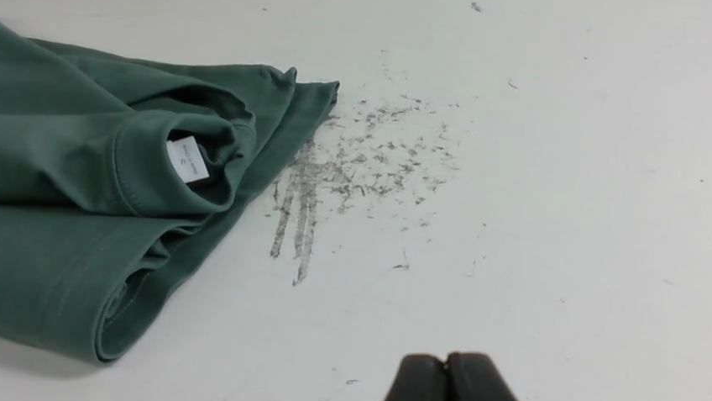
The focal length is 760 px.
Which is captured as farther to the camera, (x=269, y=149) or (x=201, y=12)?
(x=201, y=12)

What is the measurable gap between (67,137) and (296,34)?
0.786 feet

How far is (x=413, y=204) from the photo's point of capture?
0.390 metres

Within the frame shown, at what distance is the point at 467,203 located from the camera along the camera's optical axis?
39.1 cm

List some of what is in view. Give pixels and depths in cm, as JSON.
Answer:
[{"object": "white tag", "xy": [187, 159], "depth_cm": 35.2}]

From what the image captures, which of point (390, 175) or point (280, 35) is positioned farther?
point (280, 35)

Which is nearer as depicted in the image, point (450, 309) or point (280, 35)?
point (450, 309)

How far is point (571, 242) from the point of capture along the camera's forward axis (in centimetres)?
36.4

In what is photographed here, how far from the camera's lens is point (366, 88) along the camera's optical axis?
1.615 ft

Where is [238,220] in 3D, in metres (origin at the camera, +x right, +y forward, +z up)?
(-0.057, 0.381, -0.010)

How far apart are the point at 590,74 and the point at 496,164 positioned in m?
0.137

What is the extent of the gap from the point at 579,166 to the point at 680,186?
0.054m

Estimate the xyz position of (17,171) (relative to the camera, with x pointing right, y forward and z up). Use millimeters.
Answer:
(-142, 337, 12)

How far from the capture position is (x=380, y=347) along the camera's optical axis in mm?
311

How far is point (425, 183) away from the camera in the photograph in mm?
406

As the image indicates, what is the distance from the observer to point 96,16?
1.912 ft

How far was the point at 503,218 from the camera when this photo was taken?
380 millimetres

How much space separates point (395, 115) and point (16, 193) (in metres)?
0.214
